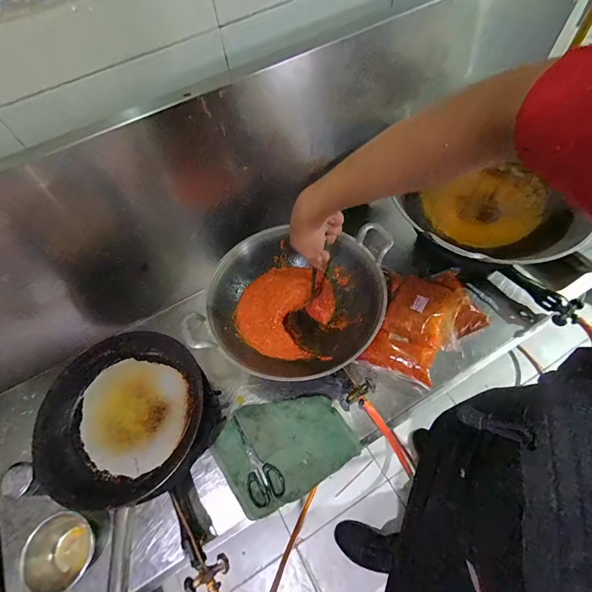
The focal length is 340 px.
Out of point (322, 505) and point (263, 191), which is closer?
point (263, 191)

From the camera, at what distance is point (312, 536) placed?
1206 millimetres

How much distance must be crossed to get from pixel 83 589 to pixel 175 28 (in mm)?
1063

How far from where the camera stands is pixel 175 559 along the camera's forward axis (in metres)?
0.684

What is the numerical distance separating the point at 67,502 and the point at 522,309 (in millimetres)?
1065

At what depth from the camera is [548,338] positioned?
1377 mm

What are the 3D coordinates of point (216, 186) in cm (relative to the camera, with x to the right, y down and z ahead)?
(-22.7, -31.3, 97.5)

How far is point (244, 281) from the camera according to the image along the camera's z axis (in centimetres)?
80.6

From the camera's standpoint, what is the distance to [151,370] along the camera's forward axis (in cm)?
72.0

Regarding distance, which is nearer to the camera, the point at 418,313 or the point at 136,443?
the point at 136,443

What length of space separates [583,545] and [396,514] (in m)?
1.225

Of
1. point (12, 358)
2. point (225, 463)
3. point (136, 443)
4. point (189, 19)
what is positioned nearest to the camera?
point (189, 19)

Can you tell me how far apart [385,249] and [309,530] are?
3.489 feet

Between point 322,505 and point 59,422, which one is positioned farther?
point 322,505

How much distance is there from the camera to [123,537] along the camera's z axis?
1.779ft

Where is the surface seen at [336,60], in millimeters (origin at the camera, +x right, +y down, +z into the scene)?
(88, -516, 750)

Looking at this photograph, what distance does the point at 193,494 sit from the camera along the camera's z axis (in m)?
0.736

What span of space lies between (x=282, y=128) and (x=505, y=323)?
0.743 meters

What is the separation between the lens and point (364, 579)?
1154 mm

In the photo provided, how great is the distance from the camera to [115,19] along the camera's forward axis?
53.4 centimetres

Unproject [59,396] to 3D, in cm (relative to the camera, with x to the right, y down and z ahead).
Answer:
(-47.7, 20.3, 69.0)

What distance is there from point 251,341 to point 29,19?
2.057ft

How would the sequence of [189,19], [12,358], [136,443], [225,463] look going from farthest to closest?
[12,358] → [225,463] → [136,443] → [189,19]
